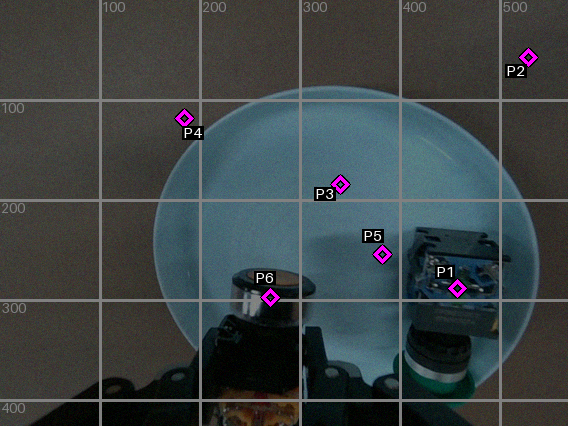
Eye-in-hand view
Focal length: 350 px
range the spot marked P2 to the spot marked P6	136 millimetres
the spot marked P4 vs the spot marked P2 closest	the spot marked P2
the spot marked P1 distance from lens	144 millimetres
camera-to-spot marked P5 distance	173 millimetres
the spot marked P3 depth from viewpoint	164 millimetres
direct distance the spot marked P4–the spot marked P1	149 millimetres
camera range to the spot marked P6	133 millimetres
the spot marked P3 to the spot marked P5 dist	42 millimetres
